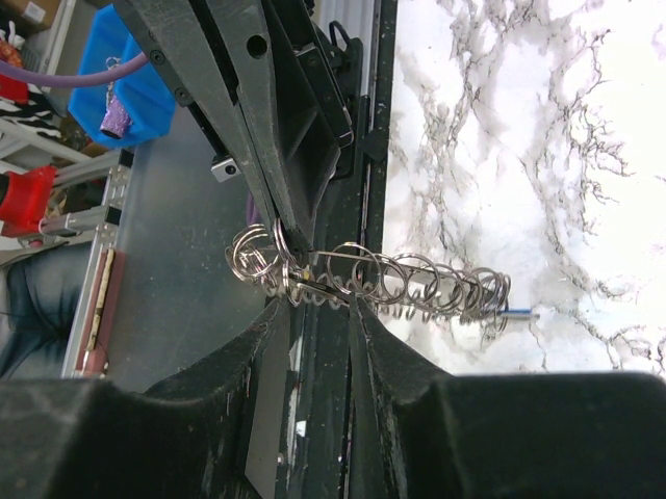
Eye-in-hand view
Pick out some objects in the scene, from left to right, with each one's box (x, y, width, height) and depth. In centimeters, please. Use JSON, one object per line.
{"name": "red plastic object", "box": [0, 165, 56, 72], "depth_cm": 87.1}
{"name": "blue plastic bin", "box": [69, 5, 106, 144], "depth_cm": 69.6}
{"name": "purple keychain", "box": [100, 57, 31, 82], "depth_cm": 67.7}

